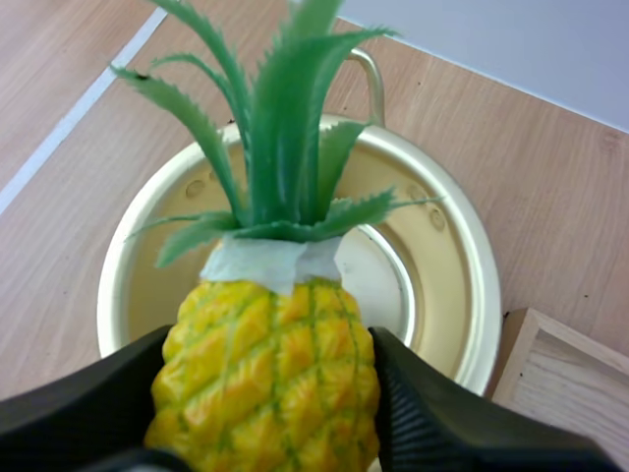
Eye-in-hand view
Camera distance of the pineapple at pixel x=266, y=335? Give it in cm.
8.5

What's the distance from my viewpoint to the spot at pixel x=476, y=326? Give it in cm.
14.5

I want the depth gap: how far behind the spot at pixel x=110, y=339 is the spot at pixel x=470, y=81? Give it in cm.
11.4

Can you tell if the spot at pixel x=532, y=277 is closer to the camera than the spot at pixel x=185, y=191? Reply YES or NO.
NO

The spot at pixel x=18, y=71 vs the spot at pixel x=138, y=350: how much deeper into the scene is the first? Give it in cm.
18.9

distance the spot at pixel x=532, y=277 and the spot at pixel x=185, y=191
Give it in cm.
19.7

